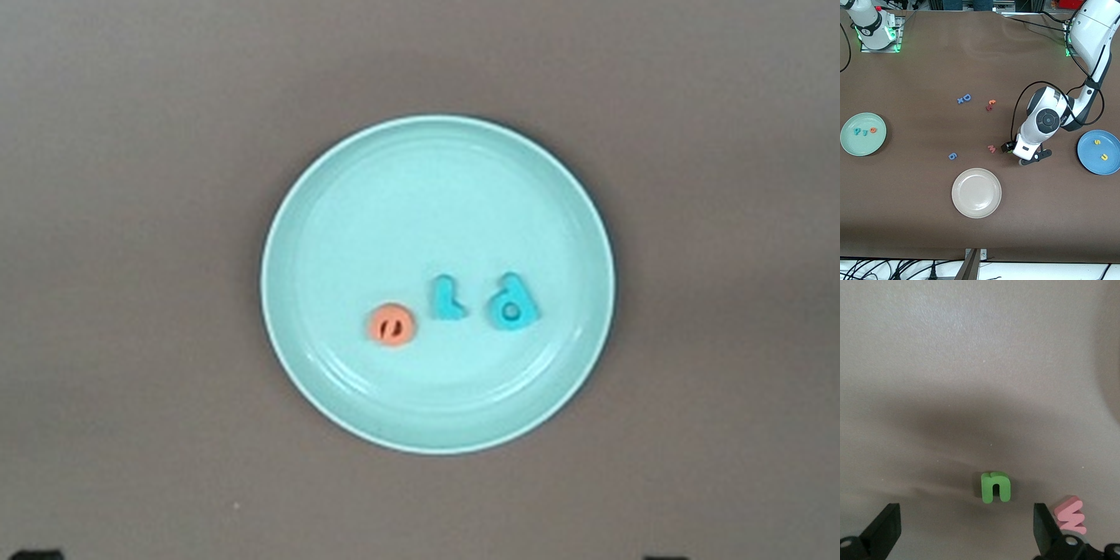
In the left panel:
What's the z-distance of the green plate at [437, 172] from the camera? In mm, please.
Approx. 554 mm
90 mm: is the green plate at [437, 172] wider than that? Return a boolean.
True
